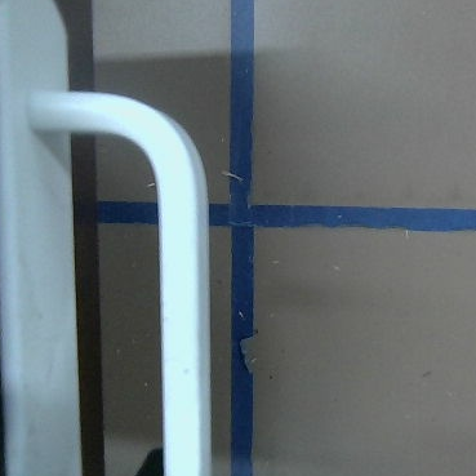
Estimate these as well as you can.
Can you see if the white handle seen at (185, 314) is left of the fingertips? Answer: Yep
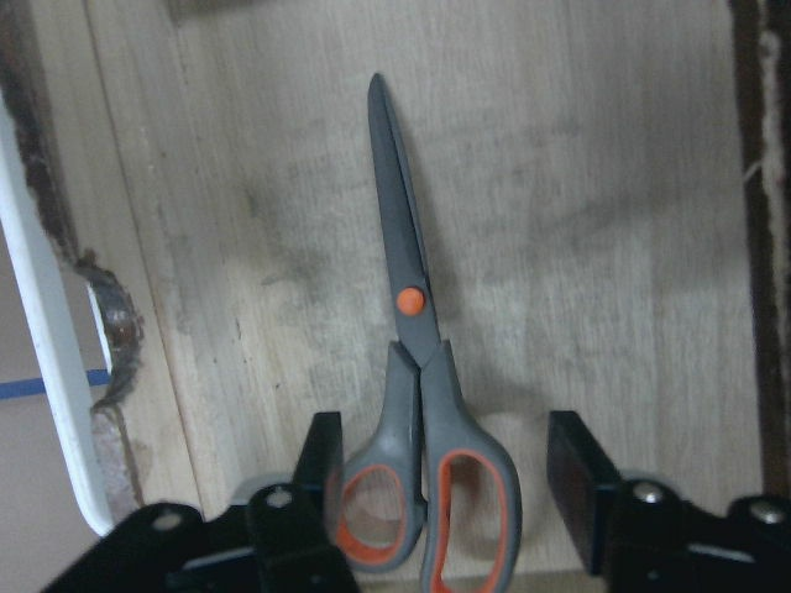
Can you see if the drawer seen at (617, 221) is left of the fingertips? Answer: Nope
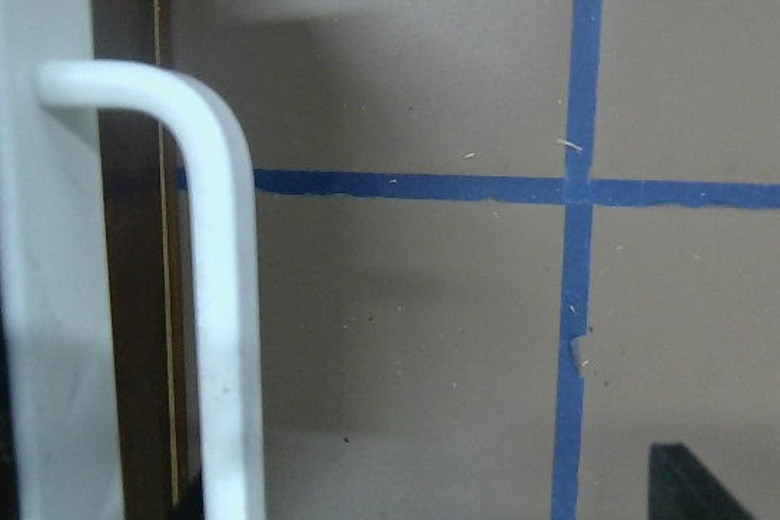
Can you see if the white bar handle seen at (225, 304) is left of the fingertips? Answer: Yep
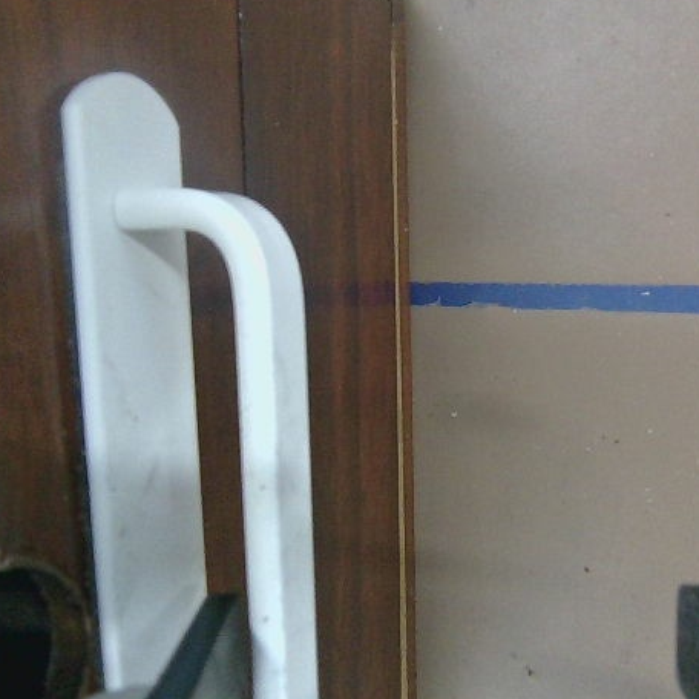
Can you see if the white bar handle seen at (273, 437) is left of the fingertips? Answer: Yep
